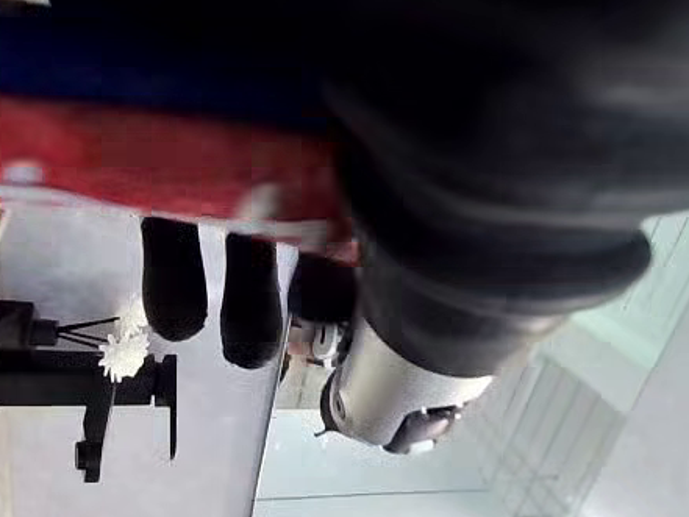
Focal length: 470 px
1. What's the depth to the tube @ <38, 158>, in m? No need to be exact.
0.07
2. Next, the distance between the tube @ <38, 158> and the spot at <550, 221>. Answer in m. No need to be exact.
0.08
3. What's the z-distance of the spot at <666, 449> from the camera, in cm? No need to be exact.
91
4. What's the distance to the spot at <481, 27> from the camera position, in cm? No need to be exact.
5
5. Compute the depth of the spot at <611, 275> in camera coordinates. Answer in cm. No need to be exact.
7
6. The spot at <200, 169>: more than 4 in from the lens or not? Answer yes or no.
no
